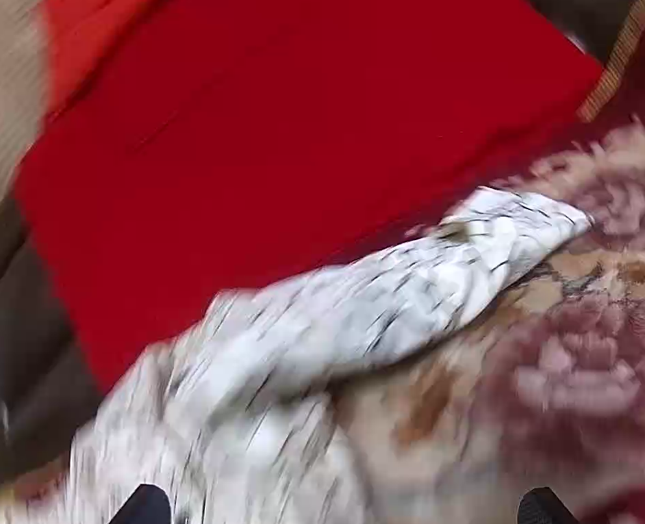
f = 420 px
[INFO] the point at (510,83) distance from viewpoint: 45 centimetres.
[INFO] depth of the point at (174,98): 57 centimetres.
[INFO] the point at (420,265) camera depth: 24 centimetres.
